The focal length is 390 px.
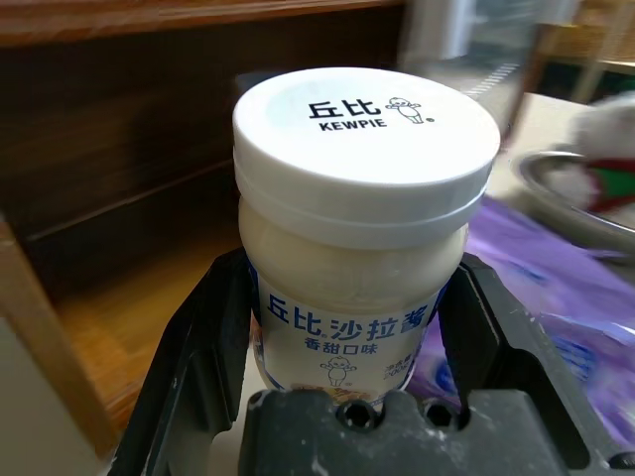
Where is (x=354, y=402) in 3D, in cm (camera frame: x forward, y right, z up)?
(6.2, 0.6, -2.6)

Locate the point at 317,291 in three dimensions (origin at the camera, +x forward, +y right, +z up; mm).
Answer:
(72, 0, -10)

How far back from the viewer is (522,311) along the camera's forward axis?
7.6 cm

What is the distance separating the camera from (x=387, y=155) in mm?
64

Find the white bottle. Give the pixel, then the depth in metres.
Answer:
(362, 198), 0.058 metres

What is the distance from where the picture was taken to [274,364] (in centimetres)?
10.0

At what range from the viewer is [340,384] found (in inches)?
3.70

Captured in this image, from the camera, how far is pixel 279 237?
0.070 metres

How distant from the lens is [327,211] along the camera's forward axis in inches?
2.39

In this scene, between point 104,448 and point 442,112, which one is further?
point 104,448

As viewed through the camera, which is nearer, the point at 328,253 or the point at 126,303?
the point at 328,253

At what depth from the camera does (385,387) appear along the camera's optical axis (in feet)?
0.330

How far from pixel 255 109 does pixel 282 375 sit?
0.065m

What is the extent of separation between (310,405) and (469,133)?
0.181 feet

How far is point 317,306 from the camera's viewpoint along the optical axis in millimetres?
75

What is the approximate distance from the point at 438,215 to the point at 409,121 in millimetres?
22

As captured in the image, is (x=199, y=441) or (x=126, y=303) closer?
(x=199, y=441)
